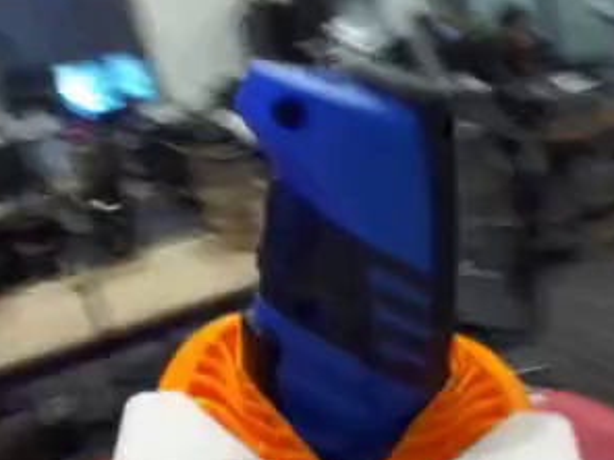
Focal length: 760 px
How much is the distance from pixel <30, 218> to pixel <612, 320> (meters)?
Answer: 2.712 m
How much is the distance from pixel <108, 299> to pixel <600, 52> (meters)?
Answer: 3.971 m
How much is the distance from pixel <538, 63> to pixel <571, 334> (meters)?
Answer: 1.891 m
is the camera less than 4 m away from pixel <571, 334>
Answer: Yep
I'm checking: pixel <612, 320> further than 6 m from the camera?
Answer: Nope
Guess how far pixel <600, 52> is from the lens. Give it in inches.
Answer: 196.9 in
